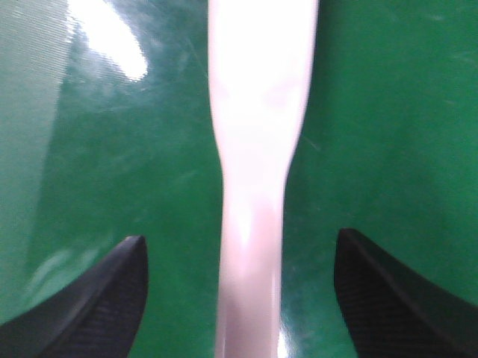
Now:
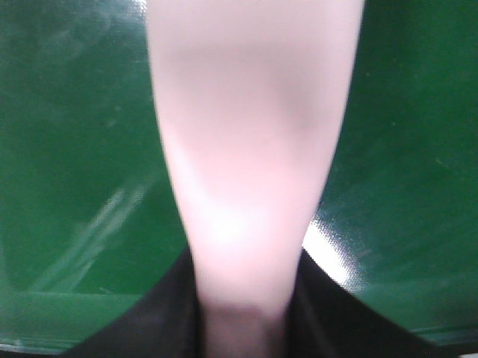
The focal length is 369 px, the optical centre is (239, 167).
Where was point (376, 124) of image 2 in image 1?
[322, 241]
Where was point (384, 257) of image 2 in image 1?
[323, 339]
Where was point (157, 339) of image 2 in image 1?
on the gripper
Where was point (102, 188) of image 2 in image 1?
hidden
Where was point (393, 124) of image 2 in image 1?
[333, 242]
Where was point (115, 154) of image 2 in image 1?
hidden
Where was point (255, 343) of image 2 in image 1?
out of view
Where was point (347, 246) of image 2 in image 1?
[297, 328]
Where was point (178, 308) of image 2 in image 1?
on the gripper
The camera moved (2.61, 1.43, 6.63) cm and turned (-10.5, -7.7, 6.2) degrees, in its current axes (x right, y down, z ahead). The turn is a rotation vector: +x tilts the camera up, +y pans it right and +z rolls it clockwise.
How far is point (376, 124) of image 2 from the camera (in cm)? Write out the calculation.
Same point in image 1: (322, 241)
Lens distortion: small
Without the rotation = (322, 241) rotated by (10.5, 7.7, -6.2) degrees = (378, 162)
Shift in y = 162 - 124 = 38 px
Pixels from centre = 162 - 167 = -5 px
Depth = (focal length * move down - pixels from centre * move ahead) / shift = (369 * 1.43 - (-5) * 6.63) / 38 = (527.67 - (-33.15)) / 38 = 560.82 / 38 = 14.8 cm
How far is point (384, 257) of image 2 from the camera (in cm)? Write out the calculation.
Same point in image 1: (323, 339)
Lens distortion: small
Without the rotation = (323, 339) rotated by (10.5, 7.7, -6.2) degrees = (384, 256)
Shift in y = 256 - 257 = -1 px, too small to triangulate
Estimated depth: about 18.0 cm
